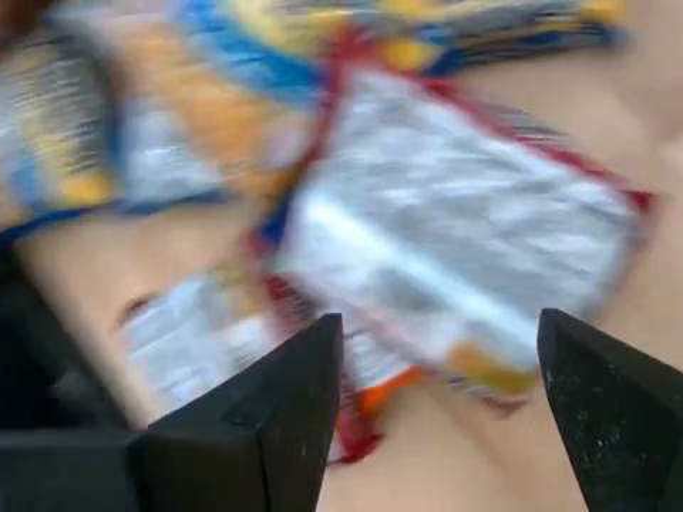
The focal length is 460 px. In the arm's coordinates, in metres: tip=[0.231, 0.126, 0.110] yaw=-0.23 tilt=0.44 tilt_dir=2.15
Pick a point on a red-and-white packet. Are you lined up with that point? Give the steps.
Red-and-white packet: pixel (457, 256)
Going straight down, the gripper lands at: (490, 288)
Error right in the image ≈ -0.013 m
Error up in the image ≈ 0.013 m
Image right, in the arm's axes = (cos(yaw), sin(yaw)) = (cos(-0.23), sin(-0.23)) = (0.974, -0.228)
Image up, in the arm's axes = (-sin(yaw), cos(yaw)) = (0.228, 0.974)
Move = error right × image right + error up × image up = -0.013 × (0.974, -0.228) + 0.013 × (0.228, 0.974) = (-0.010, 0.016) m
New position = tip + move = (0.231, 0.126) + (-0.010, 0.016) = (0.221, 0.142) m
Distance to move = √((-0.010)² + 0.016²) = 0.019 m
Lined up (within 0.02 m)? 0.019 < 0.02, so yes
